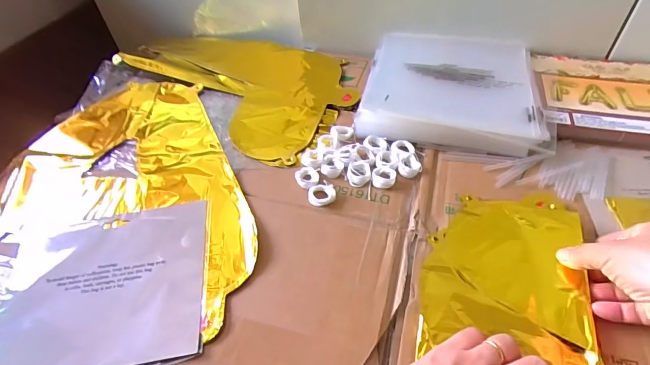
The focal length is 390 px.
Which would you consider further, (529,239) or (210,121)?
(210,121)

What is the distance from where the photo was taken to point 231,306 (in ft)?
1.17

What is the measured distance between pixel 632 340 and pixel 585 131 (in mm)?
250

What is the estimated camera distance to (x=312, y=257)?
0.38 meters

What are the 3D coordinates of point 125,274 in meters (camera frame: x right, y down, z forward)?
(-0.200, 0.093, 0.389)

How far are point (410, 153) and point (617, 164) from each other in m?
0.23

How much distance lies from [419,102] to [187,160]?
0.30 m

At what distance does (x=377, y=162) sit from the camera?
459mm

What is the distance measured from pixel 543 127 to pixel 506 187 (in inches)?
3.58

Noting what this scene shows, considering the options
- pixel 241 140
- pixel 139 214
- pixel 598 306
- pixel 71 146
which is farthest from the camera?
pixel 71 146

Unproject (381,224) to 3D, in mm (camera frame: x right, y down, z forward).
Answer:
(59, 44, 405)

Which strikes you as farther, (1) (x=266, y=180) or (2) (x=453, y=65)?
(2) (x=453, y=65)

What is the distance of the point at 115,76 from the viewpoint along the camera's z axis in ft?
2.12

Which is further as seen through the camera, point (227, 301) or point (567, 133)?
point (567, 133)

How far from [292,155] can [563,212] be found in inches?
11.87

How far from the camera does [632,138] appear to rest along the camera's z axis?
44.9 cm

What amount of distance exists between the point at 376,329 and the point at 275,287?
9.9 cm

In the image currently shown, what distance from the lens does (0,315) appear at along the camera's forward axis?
0.38 meters

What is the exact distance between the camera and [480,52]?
1.842 feet

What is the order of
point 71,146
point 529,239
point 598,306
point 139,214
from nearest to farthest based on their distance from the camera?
point 598,306
point 529,239
point 139,214
point 71,146

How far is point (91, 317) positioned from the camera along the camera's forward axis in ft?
1.22

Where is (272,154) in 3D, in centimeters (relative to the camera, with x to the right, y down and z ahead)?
(-6.6, -3.5, 48.7)

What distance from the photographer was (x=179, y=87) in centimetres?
60.2
